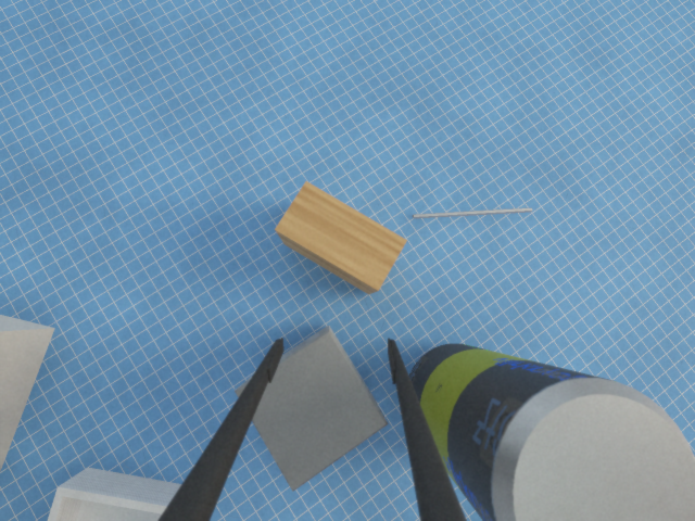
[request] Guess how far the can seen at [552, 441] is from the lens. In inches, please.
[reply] around 3.9 in
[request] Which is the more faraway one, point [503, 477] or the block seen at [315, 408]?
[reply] the block seen at [315, 408]
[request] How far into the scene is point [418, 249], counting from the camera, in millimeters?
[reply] around 231 mm
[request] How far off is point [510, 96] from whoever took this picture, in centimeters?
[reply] around 25.2 cm
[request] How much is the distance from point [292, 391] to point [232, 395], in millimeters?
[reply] around 69 mm
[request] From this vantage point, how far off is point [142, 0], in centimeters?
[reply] around 24.6 cm
